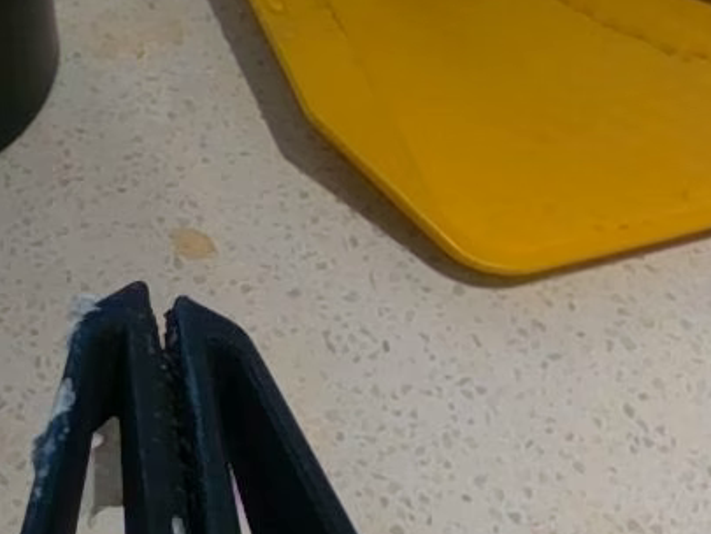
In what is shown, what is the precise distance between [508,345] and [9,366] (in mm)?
159

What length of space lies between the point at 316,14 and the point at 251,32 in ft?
0.13

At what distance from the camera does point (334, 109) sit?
1.303 feet

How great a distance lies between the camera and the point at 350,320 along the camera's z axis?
1.253 feet

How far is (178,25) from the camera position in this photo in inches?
17.52

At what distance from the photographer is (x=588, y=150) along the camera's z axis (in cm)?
44.3

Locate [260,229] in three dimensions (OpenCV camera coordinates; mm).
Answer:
(-33, -13, 396)

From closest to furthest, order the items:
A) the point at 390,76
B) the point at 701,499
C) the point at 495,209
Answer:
the point at 701,499 → the point at 495,209 → the point at 390,76

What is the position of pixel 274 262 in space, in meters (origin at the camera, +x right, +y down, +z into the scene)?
(-0.028, -0.002, 0.389)

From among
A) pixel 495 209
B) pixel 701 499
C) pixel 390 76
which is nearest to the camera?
pixel 701 499

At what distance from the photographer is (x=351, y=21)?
18.11 inches

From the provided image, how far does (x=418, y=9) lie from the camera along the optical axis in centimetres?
47.0

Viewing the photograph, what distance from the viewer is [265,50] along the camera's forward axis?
1.463ft

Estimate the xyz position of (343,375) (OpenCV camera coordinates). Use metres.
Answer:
(-0.005, 0.034, 0.369)

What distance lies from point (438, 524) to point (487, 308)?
0.08 meters

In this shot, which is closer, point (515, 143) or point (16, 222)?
point (16, 222)

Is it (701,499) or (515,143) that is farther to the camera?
(515,143)

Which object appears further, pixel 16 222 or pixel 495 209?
pixel 495 209

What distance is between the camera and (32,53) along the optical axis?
386mm

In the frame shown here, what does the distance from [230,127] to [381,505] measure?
151 millimetres

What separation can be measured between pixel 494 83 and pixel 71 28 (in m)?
0.16

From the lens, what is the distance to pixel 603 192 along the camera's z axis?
43.2cm

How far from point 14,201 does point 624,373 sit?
8.06 inches
